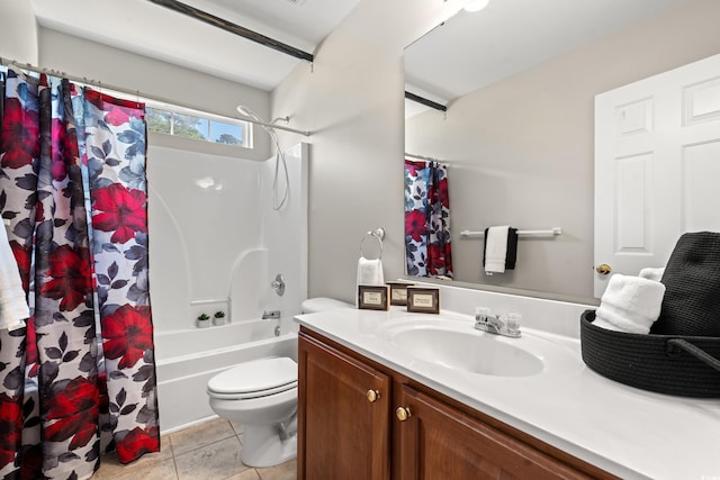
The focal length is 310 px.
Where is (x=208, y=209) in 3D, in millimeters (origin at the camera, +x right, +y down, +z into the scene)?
(-1338, -269, 2768)

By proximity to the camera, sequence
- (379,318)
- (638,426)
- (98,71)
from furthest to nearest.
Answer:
(98,71) > (379,318) > (638,426)

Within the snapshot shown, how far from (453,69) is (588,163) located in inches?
28.3

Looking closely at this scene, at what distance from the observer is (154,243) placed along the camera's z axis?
250cm

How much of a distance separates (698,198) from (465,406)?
2.56ft

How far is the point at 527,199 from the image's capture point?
1.11m

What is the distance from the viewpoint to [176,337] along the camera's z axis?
96.0 inches

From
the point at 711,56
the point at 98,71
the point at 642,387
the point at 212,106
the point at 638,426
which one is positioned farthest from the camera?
the point at 212,106

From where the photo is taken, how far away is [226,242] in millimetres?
2861

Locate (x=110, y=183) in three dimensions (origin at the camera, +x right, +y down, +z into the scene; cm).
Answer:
(-128, -29, 161)

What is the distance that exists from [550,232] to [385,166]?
90 centimetres

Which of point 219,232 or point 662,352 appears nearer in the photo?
point 662,352

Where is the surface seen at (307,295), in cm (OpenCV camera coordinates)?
(-38, 40, 228)

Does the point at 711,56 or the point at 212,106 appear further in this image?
the point at 212,106

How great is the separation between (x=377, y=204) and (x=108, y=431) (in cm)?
189

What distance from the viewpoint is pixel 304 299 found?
2268 millimetres

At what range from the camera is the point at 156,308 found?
248 centimetres

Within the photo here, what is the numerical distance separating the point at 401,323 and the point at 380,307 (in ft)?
0.63

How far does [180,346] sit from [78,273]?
116 cm

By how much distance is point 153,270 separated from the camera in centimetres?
249

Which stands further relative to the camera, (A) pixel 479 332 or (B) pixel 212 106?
(B) pixel 212 106

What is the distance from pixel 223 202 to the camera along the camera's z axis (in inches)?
112

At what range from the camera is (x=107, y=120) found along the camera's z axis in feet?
5.37
